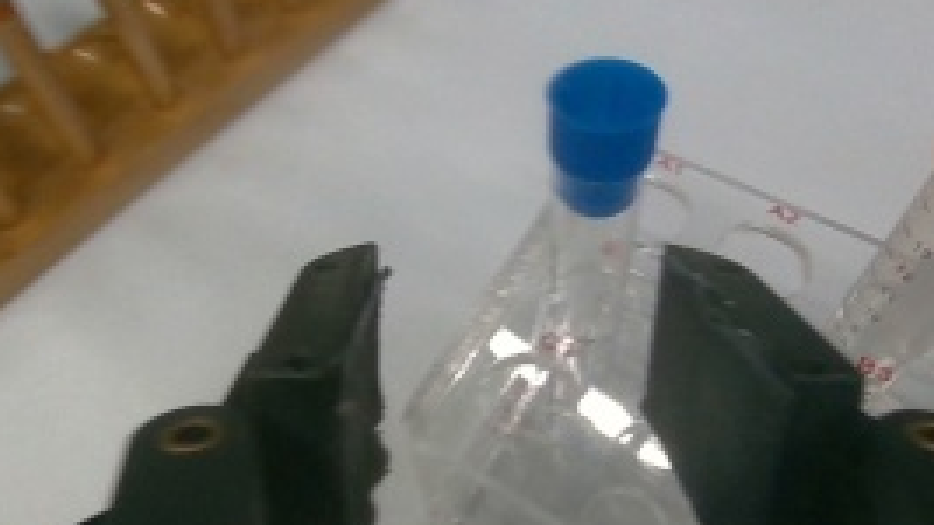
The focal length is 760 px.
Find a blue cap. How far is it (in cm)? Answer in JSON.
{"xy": [606, 92], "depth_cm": 10.5}
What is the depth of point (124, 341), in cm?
22.2
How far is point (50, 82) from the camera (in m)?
0.21
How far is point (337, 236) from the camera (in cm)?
23.8
